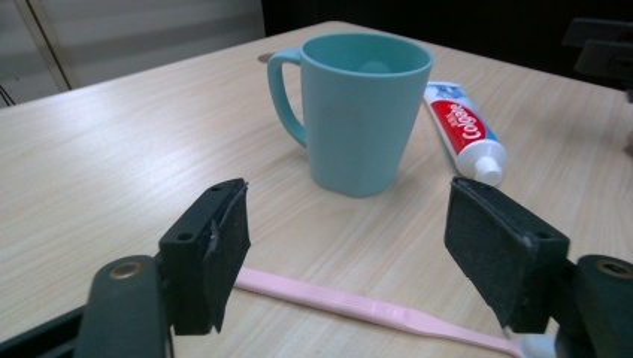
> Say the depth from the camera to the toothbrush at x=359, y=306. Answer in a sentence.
The distance from the camera to the toothbrush at x=359, y=306 comes out to 179 millimeters.
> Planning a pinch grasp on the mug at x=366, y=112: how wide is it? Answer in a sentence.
To grasp the mug at x=366, y=112, the gripper must open about 113 millimeters.
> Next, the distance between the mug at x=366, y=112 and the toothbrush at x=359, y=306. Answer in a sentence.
Measured point to point, the mug at x=366, y=112 and the toothbrush at x=359, y=306 are 113 millimeters apart.
